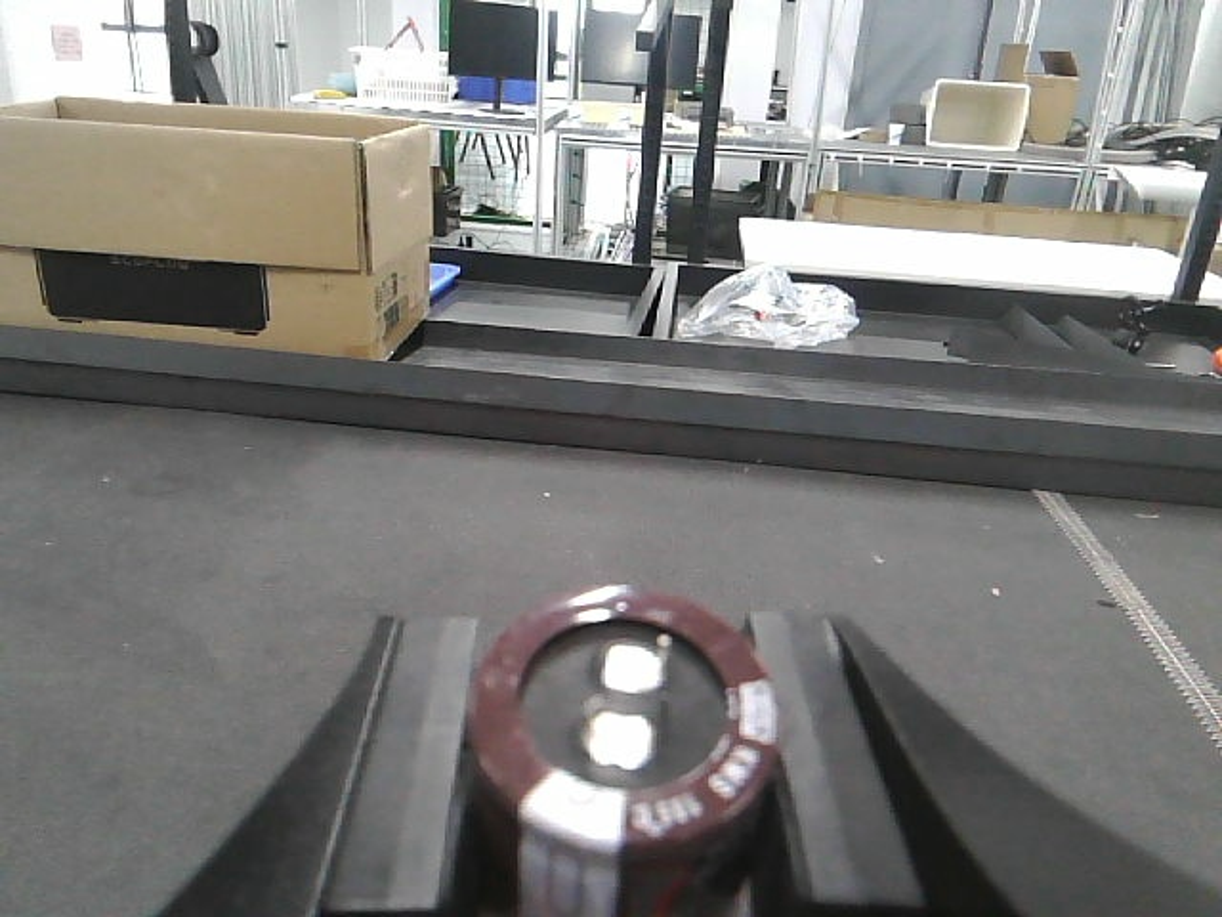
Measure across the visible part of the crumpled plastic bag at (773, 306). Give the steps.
Actual size ≈ 28.0 cm
Edges: (700, 299), (855, 314)
Size in the image = √((855 − 700)² + (314 − 299)²) = 156 px
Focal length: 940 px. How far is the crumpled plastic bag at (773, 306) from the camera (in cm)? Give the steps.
Depth = focal length × actual size ÷ size in the image = 940 × 28.0 ÷ 156 = 168.7 cm
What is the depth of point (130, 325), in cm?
103.0
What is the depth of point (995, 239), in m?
2.448
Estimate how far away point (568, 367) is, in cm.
122.1
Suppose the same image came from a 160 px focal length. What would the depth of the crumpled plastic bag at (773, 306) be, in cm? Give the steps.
Depth = focal length × actual size ÷ size in the image = 160 × 28.0 ÷ 156 = 28.7 cm
